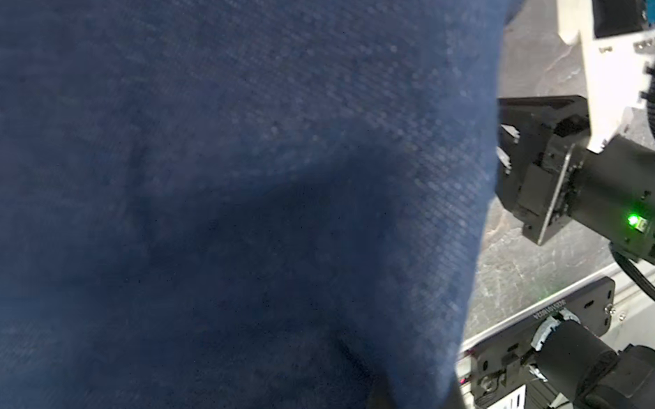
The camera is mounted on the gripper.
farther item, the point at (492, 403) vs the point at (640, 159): the point at (492, 403)
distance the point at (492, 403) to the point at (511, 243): 0.162 m
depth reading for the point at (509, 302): 0.452 m
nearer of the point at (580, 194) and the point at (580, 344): the point at (580, 194)
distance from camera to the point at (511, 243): 0.425 m
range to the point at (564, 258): 0.465 m
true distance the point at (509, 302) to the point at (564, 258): 0.077 m
